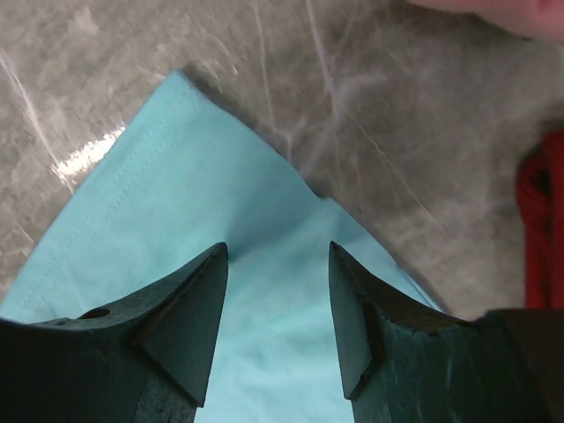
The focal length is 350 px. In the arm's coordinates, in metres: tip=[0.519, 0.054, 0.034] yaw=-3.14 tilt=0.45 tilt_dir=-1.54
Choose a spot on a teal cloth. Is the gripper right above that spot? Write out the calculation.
Teal cloth: at (189, 181)
Where the gripper would land: (278, 237)
Offset right in the picture ~ -0.038 m
Offset up in the picture ~ 0.028 m
Picture right, in the arm's axes = (cos(yaw), sin(yaw)) = (cos(-3.14), sin(-3.14)) = (-1.000, -0.002)
Picture up, in the arm's axes = (-sin(yaw), cos(yaw)) = (0.002, -1.000)
Move = offset right * picture right + offset up * picture up = -0.038 * (-1.000, -0.002) + 0.028 * (0.002, -1.000) = (0.038, -0.028) m
Goal = tip + move = (0.519, 0.054) + (0.038, -0.028) = (0.557, 0.026) m
Distance to move = sqrt(0.038**2 + (-0.028)**2) = 0.047 m
Lined up (within 0.02 m)? 0.047 >= 0.02, so no
